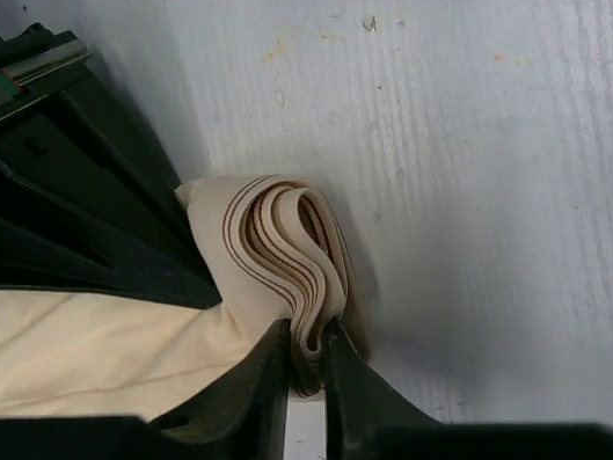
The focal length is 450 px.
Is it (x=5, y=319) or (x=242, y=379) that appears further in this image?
(x=5, y=319)

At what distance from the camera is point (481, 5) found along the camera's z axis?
0.12 meters

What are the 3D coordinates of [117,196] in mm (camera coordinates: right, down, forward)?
(-58, -10, 143)

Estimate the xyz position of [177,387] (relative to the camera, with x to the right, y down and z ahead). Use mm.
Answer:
(-49, 60, 173)

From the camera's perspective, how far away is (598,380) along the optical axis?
12.3 cm

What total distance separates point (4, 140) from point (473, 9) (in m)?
0.13

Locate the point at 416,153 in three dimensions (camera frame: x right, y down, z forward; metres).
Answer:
(0.033, -0.023, 0.135)

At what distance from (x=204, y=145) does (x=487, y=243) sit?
0.332 ft

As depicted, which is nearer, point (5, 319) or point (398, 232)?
point (398, 232)

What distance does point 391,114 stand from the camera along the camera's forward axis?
0.446ft

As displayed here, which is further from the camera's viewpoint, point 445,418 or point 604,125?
point 445,418

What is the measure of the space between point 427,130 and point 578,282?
0.201 ft

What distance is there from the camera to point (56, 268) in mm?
154

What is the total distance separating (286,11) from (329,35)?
0.054ft

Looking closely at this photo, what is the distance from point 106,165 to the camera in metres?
0.15

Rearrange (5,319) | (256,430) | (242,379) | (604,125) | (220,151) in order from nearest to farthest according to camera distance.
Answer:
(256,430) < (242,379) < (604,125) < (220,151) < (5,319)

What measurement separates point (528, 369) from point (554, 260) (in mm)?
35

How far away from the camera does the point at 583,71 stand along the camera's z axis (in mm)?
114

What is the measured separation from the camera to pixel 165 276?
0.15 m

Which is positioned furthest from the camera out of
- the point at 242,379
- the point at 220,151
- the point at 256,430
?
the point at 220,151

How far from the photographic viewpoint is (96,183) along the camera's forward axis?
139 millimetres

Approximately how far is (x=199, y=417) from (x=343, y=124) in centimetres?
9.9

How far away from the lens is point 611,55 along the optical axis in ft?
0.36
